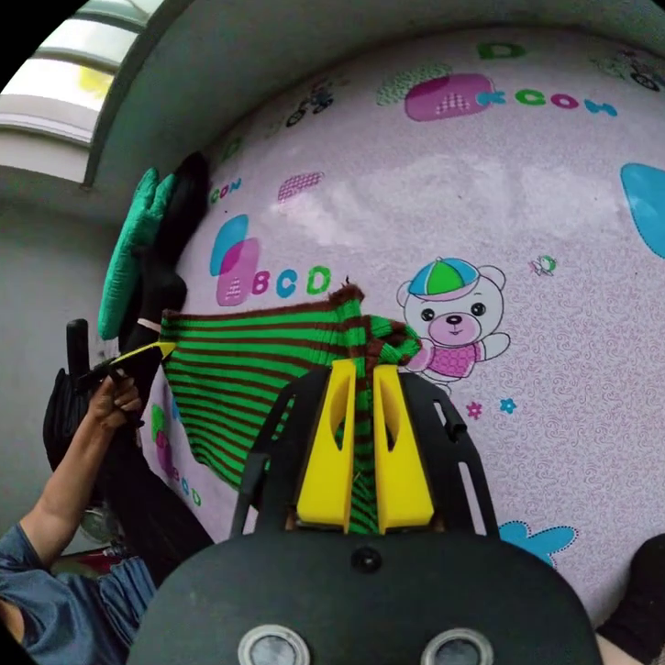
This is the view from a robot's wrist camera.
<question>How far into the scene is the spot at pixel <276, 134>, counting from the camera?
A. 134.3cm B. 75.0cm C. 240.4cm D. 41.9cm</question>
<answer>D</answer>
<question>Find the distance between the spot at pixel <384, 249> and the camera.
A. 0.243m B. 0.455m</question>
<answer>A</answer>
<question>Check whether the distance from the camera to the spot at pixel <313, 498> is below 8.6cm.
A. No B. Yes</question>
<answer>B</answer>
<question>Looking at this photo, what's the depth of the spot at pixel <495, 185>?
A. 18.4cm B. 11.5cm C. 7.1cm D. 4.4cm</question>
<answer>A</answer>
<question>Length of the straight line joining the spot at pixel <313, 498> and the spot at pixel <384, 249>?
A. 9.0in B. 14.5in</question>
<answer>A</answer>
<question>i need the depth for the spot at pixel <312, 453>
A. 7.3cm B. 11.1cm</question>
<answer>A</answer>
